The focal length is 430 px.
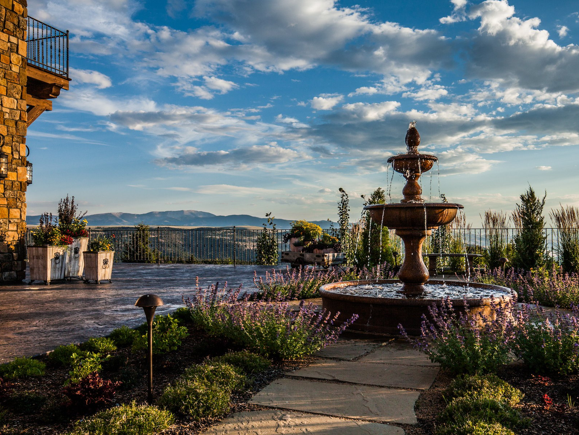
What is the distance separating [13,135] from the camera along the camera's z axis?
10.8 metres

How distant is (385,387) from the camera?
343 centimetres

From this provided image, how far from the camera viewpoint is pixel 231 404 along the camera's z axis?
122 inches

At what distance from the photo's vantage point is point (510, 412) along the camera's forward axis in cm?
277

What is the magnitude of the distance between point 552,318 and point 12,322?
23.3 feet

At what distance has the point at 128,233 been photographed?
20.3 meters

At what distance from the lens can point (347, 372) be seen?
379cm

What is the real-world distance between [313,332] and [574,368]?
2.49 m

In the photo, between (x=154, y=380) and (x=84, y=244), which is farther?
(x=84, y=244)

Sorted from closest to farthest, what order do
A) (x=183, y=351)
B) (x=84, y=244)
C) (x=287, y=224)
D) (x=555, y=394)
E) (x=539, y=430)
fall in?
(x=539, y=430) < (x=555, y=394) < (x=183, y=351) < (x=84, y=244) < (x=287, y=224)

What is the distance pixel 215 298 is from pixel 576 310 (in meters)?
3.98

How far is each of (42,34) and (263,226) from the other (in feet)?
30.1

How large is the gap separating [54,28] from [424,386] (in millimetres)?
14133

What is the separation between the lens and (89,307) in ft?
23.4

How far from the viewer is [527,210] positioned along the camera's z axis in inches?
425

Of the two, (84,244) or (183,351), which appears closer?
(183,351)

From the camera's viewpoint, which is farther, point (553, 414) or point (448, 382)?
point (448, 382)

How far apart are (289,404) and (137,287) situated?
7.44 metres

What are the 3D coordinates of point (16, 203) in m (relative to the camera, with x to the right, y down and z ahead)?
(-6.79, -0.34, 10.86)

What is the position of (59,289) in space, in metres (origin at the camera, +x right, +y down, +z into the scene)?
(-5.01, 1.57, 9.54)

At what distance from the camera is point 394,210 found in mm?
5705

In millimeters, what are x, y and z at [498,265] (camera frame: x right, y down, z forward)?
(5618, 1299, 11464)

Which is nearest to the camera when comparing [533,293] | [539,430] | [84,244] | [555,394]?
[539,430]
